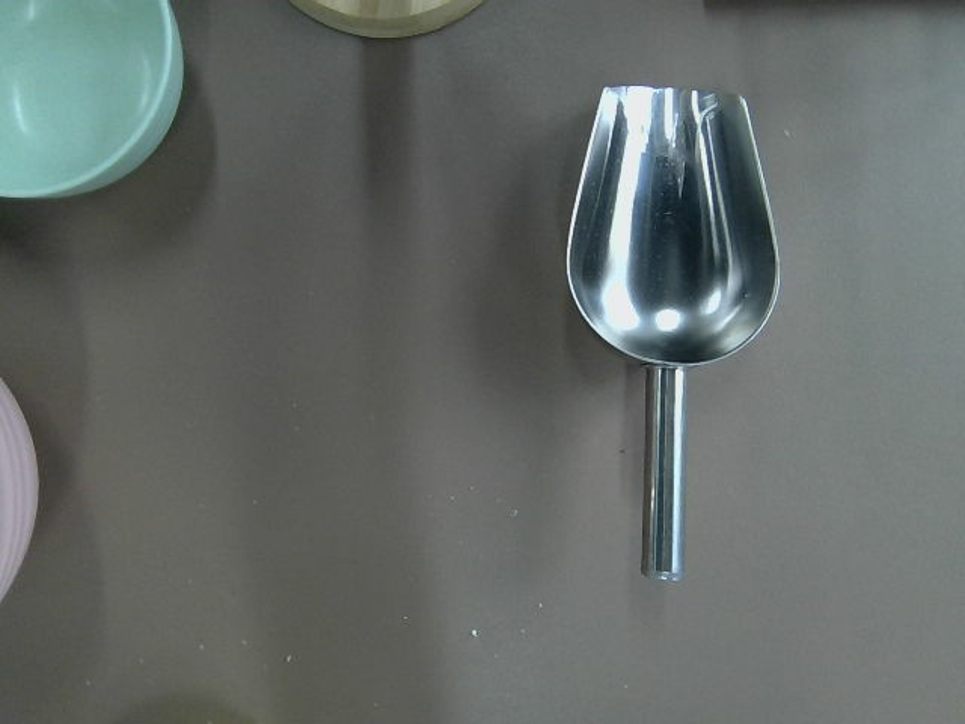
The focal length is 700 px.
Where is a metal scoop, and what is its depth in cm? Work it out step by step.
Location: (671, 257)
Endpoints: (672, 88), (672, 578)
Size in pixels = 578 − 88 = 490 px
Actual size ≈ 23.4 cm
Distance = focal length × actual size ÷ size in pixels = 700 × 23.4 ÷ 490 = 33.4 cm
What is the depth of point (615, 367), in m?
0.359
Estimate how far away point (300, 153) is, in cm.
35.9
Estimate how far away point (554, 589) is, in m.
0.361
